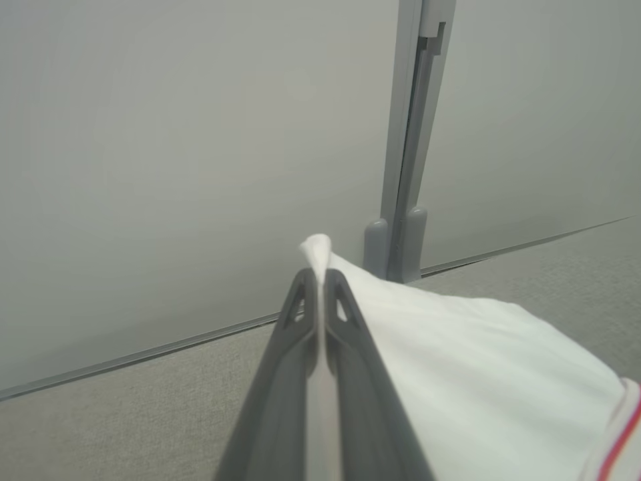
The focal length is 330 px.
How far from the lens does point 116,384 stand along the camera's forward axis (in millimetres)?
198

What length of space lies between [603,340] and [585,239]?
0.127 meters

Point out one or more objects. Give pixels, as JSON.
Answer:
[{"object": "grey post", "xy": [409, 133]}]

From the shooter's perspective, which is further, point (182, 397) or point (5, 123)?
point (5, 123)

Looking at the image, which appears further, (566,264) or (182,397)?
(566,264)

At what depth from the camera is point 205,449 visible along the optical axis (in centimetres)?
16.2

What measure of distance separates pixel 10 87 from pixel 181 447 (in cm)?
29.6

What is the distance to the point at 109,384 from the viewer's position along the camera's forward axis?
198 millimetres

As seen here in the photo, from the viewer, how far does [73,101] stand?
0.268 metres

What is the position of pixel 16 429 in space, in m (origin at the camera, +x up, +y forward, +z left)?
(-0.109, 0.177, 0.175)

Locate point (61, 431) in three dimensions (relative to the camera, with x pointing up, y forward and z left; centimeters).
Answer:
(-10.7, 17.3, 14.5)

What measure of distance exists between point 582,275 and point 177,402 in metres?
0.304

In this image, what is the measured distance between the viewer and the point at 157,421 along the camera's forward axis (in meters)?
0.175

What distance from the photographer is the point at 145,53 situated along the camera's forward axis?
0.876ft

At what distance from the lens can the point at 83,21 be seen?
9.54 inches

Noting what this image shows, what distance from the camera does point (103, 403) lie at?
18.7cm

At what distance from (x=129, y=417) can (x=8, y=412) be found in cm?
8.4
